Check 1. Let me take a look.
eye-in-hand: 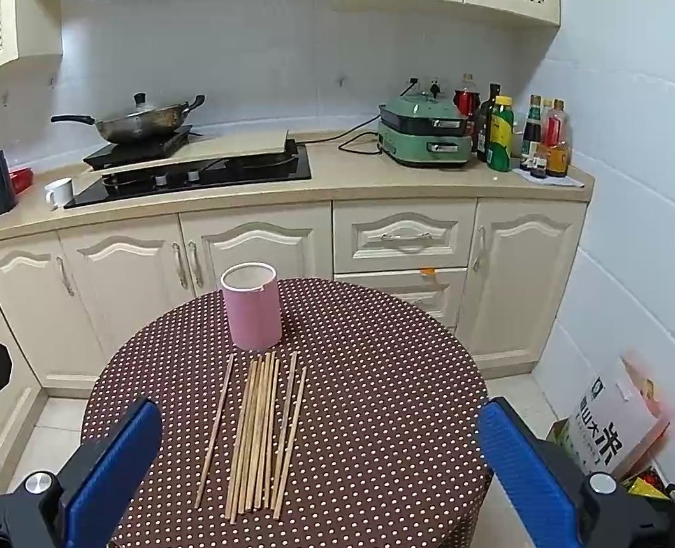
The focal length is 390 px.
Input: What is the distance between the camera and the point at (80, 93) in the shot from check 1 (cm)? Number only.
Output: 119.0
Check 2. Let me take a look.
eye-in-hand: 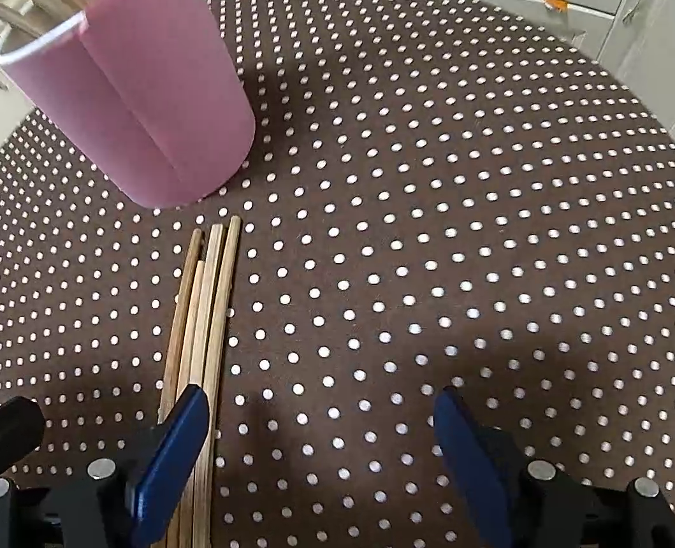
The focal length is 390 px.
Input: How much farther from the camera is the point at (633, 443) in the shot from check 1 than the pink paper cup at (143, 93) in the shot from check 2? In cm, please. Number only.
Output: 52.3
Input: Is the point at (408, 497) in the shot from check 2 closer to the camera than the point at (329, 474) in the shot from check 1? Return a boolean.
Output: True
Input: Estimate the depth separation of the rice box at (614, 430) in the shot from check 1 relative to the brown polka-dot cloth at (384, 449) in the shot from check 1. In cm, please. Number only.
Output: 29.5
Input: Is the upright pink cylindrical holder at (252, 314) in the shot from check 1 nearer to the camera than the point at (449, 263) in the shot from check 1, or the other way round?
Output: upright pink cylindrical holder at (252, 314) in the shot from check 1
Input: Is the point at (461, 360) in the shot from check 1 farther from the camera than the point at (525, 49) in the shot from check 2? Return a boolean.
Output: True
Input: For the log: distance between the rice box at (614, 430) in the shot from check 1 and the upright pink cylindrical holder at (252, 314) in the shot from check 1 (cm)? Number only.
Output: 85.5
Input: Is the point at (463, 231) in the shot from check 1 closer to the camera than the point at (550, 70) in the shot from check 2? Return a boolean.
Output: False
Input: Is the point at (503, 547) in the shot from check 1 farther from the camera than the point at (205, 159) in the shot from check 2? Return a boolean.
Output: True
